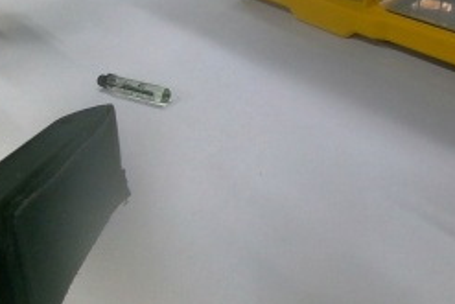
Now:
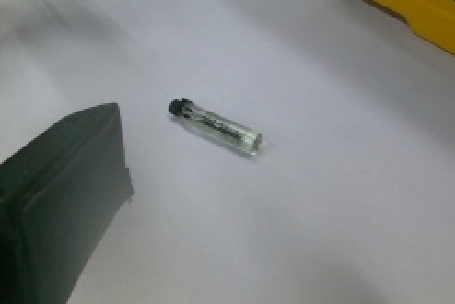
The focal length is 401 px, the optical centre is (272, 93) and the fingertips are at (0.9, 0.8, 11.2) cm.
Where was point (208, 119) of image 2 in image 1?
[127, 84]
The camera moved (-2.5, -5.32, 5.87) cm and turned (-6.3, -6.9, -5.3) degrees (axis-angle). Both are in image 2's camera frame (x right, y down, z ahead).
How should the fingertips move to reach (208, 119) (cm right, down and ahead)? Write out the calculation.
Match in image 1: (127, 84)
Lens distortion: small
Corrected for the turn = (127, 84) rotated by (6.3, 6.9, 5.3) degrees = (182, 30)
Disparity in y = 30 - 119 = -89 px
Pixels from centre = 30 - 93 = -63 px
Depth = (focal length · move down - pixels from centre · move ahead) / disparity = (401 · (-5.32) - (-63) · 5.87) / (-89) = (-2133.32 - (-369.81)) / (-89) = -1763.51 / (-89) = 19.8 cm
Right of the camera = (x - centre x) · depth / focal length = (208 - 272) · 19.8 / 401 = -3.2 cm
Down from the camera = (y - centre y) · depth / focal length = (119 - 93) · 19.8 / 401 = 1.3 cm
From the fingertips = (right, down, depth) - fingertips = (-3.2, 1.3, 19.8) - (0.9, 0.8, 11.2) = (-4.1, 0.5, 8.6) cm
Is that point where the fingertips would close? no
